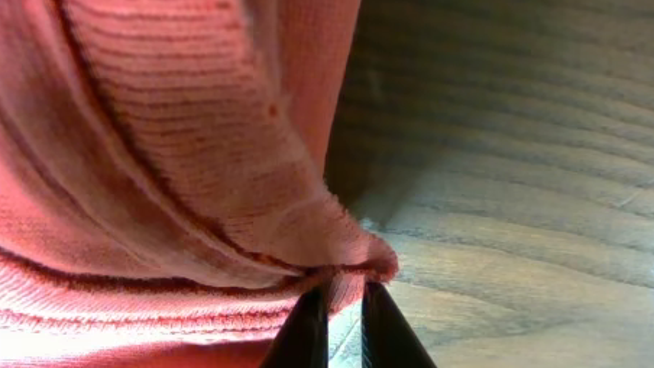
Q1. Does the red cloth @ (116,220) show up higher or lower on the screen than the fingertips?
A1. higher

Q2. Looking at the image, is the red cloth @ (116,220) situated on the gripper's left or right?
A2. left

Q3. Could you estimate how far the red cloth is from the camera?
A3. 9.1 centimetres

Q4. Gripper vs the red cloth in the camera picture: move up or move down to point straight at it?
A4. up

